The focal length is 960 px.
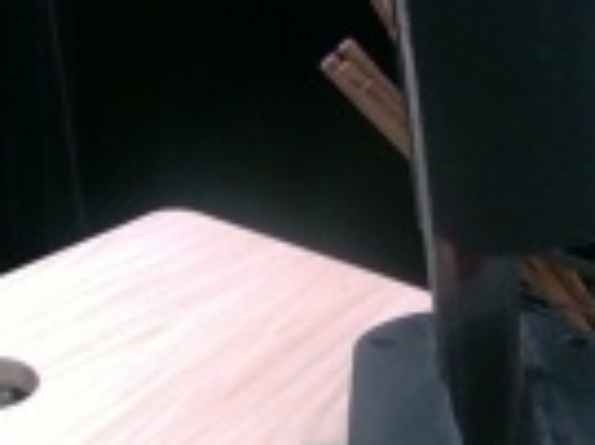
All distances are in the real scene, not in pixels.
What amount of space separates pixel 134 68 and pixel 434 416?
4.815 ft

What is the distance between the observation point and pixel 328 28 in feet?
4.09

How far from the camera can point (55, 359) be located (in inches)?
20.46

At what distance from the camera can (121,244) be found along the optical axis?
2.152 feet

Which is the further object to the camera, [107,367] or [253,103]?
[253,103]

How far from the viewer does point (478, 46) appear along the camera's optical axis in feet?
0.28

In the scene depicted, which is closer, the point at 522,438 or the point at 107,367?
the point at 522,438

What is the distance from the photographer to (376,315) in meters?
0.59

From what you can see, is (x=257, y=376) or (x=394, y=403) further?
(x=257, y=376)

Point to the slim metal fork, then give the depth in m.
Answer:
(460,354), 0.091 m

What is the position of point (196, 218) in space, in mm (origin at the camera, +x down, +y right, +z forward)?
(-2, -71, 708)

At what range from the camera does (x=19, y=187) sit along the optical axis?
64.32 inches

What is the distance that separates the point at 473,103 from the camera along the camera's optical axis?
0.09 metres

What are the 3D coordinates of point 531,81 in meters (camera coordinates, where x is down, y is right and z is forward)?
(-0.012, 0.021, 0.084)

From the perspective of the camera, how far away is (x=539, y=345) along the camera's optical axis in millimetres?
100

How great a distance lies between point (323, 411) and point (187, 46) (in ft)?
3.30

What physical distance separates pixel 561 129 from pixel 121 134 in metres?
1.53

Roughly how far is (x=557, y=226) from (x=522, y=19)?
0.062 feet
